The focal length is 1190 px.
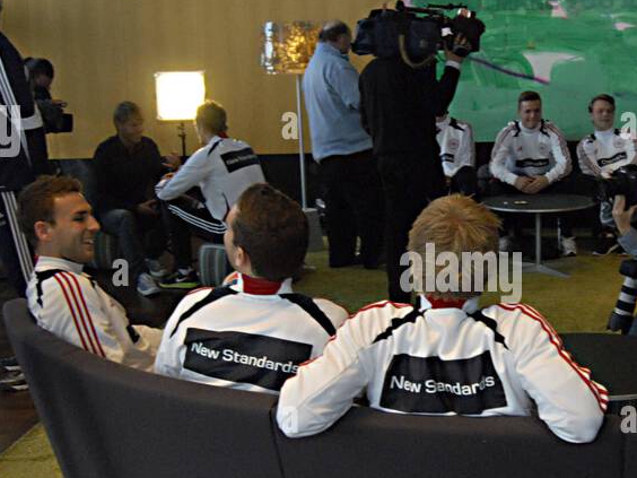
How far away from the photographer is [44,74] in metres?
7.90

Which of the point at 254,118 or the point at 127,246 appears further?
the point at 254,118

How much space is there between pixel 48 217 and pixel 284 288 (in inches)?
38.4

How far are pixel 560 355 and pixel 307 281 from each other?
521cm

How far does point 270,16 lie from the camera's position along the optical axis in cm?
960

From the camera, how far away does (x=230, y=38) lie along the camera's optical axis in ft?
31.9

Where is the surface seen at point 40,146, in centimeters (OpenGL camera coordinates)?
(-115, 38, -517)

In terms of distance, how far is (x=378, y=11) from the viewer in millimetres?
6102

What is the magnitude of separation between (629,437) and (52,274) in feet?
5.69

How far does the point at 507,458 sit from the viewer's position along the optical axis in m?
2.36

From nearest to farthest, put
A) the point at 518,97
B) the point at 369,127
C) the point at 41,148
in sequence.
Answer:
the point at 41,148, the point at 369,127, the point at 518,97

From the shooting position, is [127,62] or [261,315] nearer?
[261,315]

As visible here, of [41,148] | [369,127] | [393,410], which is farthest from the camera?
[369,127]

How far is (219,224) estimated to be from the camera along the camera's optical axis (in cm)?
714

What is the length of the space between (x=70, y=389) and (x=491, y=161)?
18.3 feet

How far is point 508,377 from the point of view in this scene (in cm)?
249

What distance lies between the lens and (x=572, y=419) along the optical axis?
229cm

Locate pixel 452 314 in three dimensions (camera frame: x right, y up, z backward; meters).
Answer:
(0.28, -0.16, -2.50)

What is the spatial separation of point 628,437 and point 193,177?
4.90 metres

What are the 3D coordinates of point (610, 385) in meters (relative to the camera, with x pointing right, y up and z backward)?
(0.88, -0.44, -3.49)

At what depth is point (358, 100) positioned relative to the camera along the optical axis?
7.62 m

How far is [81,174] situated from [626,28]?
13.6ft

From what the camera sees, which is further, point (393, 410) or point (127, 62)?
point (127, 62)
